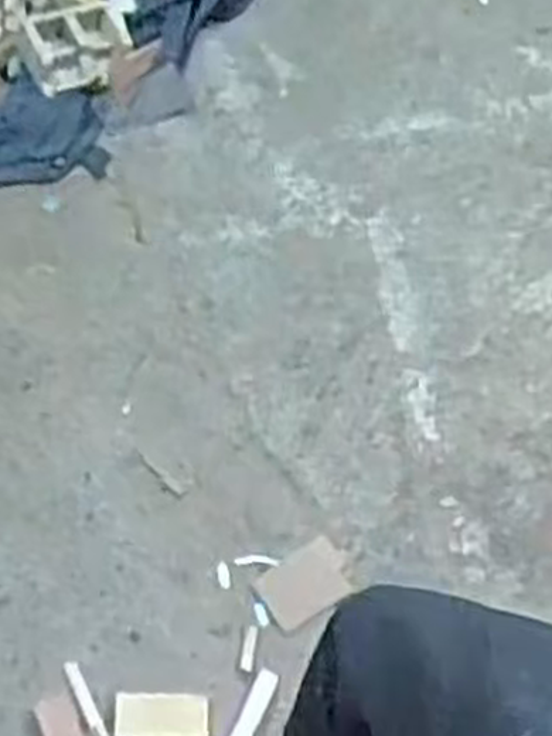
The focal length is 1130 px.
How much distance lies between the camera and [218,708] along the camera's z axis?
1272 mm

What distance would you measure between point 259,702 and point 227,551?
180 millimetres

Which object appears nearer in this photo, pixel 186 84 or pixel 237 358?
pixel 237 358

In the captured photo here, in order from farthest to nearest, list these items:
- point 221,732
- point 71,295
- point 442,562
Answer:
point 71,295 > point 442,562 > point 221,732

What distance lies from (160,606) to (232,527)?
0.431ft

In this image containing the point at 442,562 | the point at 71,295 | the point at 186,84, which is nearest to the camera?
the point at 442,562

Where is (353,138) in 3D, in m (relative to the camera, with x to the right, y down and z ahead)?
(0.118, -0.354, 1.720)

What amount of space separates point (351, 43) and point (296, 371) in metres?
0.639

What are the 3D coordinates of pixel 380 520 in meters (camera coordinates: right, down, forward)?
(0.125, 0.184, 1.410)

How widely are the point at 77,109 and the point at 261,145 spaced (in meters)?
0.282

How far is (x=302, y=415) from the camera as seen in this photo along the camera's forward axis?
1.466 metres

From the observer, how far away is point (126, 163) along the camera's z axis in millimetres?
1623

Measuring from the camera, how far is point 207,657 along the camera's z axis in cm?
130.6

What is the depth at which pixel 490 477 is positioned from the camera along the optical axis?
56.93 inches

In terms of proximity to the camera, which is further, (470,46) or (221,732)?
(470,46)

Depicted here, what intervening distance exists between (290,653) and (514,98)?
3.194ft

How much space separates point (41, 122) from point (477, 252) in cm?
66.4

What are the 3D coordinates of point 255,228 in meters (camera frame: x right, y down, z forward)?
(-0.029, -0.199, 1.595)

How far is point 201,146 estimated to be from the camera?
167.1cm

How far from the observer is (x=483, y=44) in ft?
6.151

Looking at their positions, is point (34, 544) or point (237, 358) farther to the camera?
point (237, 358)

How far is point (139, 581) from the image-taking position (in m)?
1.342

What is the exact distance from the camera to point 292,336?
4.970ft
